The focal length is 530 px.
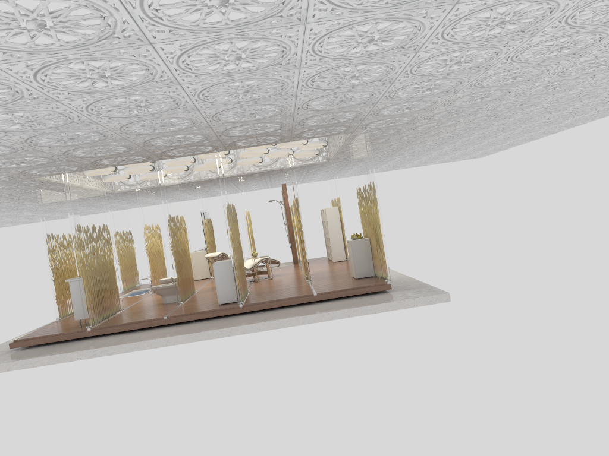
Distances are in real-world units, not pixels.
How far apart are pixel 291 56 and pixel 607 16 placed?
10.4ft

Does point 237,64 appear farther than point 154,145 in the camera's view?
No

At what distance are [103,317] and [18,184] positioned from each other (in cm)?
358

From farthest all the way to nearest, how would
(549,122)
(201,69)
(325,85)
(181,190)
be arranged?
(549,122)
(181,190)
(325,85)
(201,69)

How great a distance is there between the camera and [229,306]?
8755mm

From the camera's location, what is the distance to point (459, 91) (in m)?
7.81

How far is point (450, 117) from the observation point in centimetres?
1027

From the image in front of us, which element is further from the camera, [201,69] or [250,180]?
[250,180]

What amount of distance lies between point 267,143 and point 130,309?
4.23 m

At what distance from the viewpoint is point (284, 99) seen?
671 centimetres

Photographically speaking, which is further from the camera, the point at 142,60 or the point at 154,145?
the point at 154,145

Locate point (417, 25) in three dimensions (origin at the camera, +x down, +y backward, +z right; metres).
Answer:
(-1.79, -4.65, 1.00)

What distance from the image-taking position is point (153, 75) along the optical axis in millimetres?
4940

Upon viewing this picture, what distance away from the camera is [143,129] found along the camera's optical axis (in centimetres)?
719

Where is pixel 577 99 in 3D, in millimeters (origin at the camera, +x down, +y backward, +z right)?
(-2520, -10323, 5337)

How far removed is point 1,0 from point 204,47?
5.38 ft

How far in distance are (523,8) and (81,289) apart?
747 cm

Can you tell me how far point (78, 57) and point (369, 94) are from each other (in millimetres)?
3972

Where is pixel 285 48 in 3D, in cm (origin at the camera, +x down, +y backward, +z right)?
(-162, -476, -17)

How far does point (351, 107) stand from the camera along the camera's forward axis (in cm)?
785

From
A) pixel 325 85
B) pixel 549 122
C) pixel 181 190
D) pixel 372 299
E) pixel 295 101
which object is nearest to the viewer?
pixel 325 85

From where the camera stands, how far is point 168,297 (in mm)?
10513

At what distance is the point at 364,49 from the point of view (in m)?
5.12
